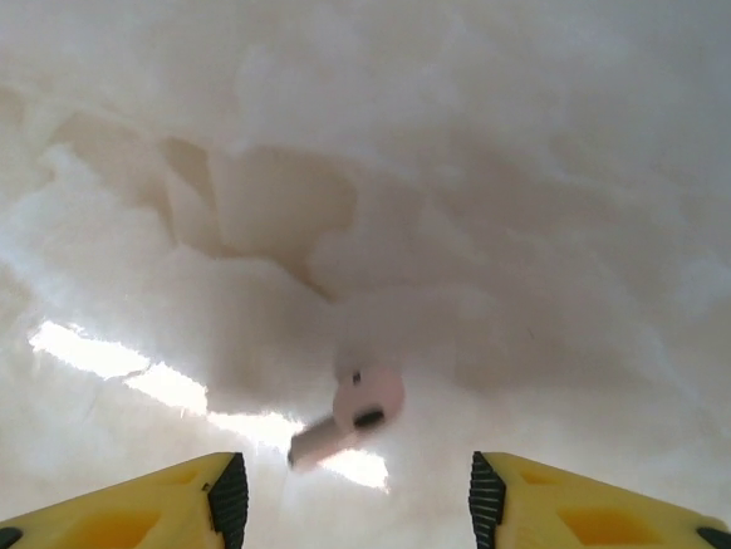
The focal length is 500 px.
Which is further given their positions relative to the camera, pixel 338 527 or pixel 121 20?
pixel 338 527

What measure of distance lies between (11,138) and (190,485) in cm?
7.5

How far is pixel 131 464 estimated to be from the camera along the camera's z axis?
112 mm

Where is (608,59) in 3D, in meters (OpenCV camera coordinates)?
(0.046, -0.041, 0.095)

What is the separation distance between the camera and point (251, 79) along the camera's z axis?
0.094 m

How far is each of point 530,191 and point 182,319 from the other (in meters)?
0.077

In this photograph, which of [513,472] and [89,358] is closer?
[513,472]

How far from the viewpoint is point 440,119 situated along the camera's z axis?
9.7 centimetres

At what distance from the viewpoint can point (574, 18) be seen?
9.3 centimetres

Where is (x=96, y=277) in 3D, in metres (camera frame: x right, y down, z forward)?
(-0.056, 0.001, 0.102)

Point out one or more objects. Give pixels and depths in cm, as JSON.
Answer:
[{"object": "pale pink earbud", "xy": [357, 412], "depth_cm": 11.0}]

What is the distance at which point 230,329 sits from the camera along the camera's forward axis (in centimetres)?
10.5

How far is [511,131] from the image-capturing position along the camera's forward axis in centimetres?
9.7

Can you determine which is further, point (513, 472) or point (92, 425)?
point (92, 425)

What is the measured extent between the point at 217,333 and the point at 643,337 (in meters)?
0.093

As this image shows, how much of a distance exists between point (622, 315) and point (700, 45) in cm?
5.4

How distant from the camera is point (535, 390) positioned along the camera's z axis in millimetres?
111

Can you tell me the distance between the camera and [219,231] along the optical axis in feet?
0.330
